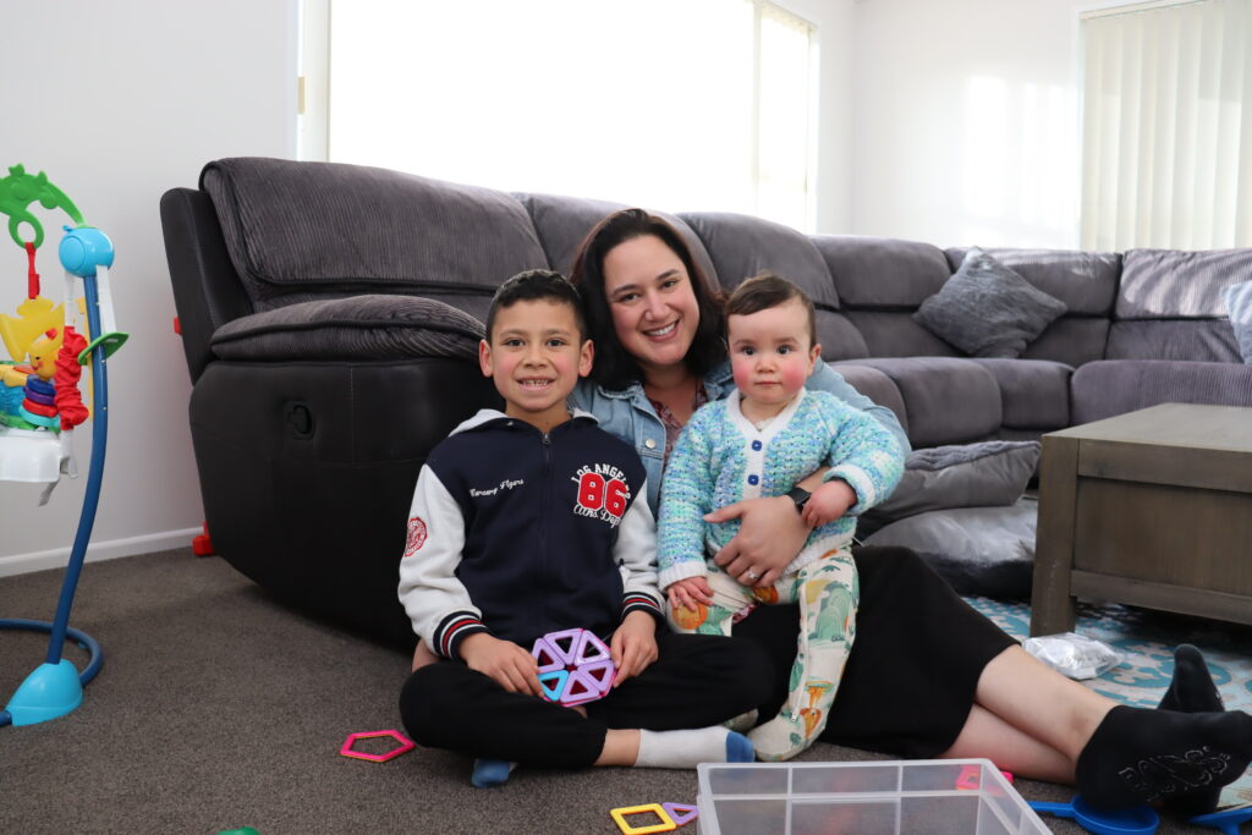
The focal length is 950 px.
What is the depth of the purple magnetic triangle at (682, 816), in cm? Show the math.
Endpoints: (661, 806), (698, 810)
True span ≈ 4.0 cm
Span in pixels = √((698 − 661)² + (810 − 806)²) = 37 px
Depth = focal length × true span ÷ span in pixels = 950 × 4.0 ÷ 37 = 102.7 cm
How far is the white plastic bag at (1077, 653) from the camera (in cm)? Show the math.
Endpoints: (1023, 640), (1112, 668)
True span ≈ 15.0 cm
Span in pixels = √((1112 − 1023)² + (668 − 640)²) = 93 px
Depth = focal length × true span ÷ span in pixels = 950 × 15.0 ÷ 93 = 153.2 cm
